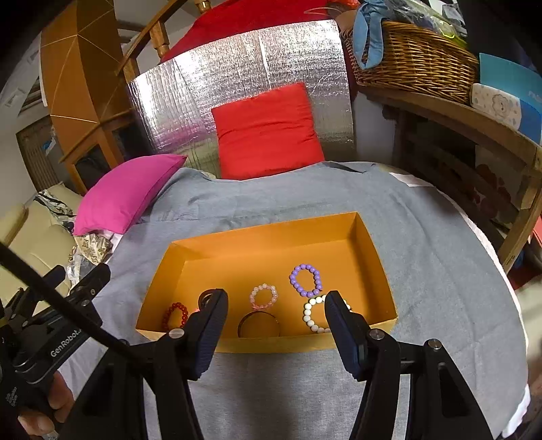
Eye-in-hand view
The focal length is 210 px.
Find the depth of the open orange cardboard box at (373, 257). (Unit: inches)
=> 10.8 in
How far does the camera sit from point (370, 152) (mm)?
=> 905 mm
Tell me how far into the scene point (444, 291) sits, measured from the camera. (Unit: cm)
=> 24.3 cm
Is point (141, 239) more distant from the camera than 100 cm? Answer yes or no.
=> No
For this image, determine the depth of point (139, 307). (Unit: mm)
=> 356 mm
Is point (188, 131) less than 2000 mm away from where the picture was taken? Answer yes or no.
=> Yes
